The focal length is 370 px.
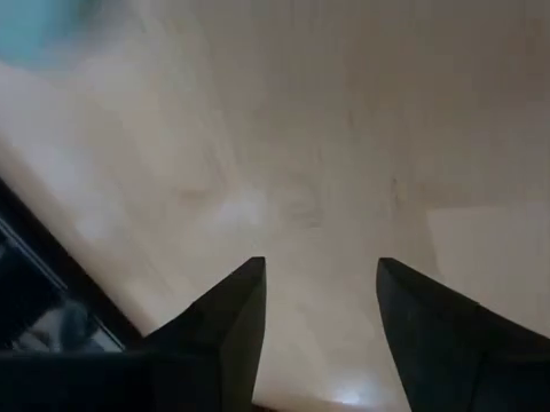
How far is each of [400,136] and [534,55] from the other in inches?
1.79

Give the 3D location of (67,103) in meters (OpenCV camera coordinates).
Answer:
(-0.110, -0.054, 0.200)

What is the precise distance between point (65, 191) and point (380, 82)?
226 millimetres

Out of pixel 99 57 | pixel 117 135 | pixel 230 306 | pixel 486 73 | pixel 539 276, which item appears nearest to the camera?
pixel 230 306

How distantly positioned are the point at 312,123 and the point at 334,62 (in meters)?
0.025

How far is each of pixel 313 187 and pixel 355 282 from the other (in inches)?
2.36

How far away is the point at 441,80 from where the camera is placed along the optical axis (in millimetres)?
115

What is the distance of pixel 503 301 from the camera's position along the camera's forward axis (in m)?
0.157

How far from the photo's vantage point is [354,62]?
4.85 inches

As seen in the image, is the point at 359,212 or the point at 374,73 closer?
the point at 374,73

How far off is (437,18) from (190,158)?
0.404ft

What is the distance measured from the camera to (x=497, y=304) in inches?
6.29

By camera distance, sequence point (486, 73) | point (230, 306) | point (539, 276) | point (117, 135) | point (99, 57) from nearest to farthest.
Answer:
point (230, 306)
point (486, 73)
point (539, 276)
point (99, 57)
point (117, 135)

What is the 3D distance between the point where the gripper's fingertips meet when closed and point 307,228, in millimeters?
72

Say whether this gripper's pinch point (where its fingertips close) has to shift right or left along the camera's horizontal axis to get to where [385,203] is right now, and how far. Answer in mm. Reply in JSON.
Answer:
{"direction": "right", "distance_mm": 31}

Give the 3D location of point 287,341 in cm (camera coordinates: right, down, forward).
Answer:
(0.8, 9.5, 25.9)

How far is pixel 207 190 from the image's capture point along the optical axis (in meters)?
0.195

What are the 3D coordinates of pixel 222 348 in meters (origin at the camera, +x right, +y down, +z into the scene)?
(-0.008, 0.023, 0.060)

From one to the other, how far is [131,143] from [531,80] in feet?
0.581

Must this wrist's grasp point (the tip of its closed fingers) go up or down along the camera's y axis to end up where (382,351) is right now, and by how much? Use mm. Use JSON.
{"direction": "down", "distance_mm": 67}

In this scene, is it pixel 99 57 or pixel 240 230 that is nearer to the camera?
pixel 99 57

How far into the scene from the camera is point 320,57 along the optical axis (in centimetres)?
12.7

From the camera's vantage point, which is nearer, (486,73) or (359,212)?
(486,73)

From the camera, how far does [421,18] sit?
0.107 m

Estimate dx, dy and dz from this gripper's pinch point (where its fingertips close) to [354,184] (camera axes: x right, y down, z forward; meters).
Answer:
(0.019, -0.029, 0.045)

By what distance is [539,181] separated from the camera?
0.395 feet

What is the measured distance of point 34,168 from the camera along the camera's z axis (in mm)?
257
